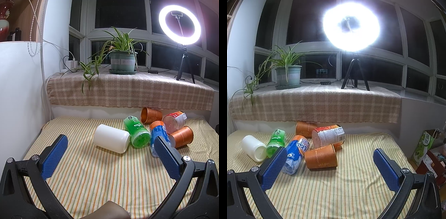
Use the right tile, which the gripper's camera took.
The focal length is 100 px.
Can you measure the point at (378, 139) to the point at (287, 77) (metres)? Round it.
0.51 m
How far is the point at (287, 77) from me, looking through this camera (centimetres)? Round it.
45 cm
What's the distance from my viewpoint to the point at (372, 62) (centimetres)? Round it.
109 cm
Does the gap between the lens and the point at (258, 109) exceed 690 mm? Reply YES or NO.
NO
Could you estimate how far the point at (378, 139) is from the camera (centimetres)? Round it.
41 cm
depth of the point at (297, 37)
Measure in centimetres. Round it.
94 cm
